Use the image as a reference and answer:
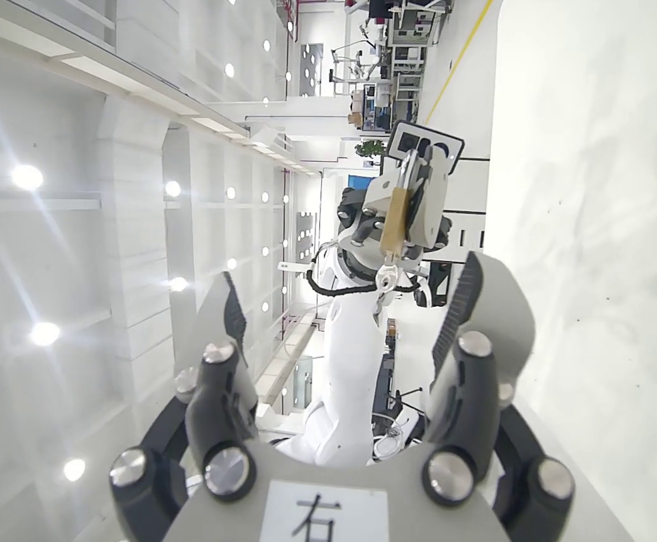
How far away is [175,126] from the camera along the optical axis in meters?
4.00

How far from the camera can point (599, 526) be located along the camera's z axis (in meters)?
0.23

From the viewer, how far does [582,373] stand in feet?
0.90

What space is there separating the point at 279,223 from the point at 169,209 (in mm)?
2915

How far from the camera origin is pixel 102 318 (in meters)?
3.17

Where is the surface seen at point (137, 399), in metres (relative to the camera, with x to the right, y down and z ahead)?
(-2.328, 1.571, 3.571)

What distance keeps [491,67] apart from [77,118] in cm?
392.1

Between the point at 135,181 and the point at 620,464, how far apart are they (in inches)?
163.55

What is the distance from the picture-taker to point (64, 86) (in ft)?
8.65

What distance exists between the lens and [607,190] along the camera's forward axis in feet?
0.81

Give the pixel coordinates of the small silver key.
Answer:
(386, 274)

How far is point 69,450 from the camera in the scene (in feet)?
9.30

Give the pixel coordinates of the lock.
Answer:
[394, 219]

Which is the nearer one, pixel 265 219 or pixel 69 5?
pixel 69 5

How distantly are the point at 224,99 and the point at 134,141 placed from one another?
1.95 metres

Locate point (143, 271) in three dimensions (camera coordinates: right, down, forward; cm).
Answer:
(-222.3, 0.1, 357.1)

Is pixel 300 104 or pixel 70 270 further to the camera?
pixel 300 104

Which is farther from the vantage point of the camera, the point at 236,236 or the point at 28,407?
the point at 236,236

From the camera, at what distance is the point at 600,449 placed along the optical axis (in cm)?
24.2
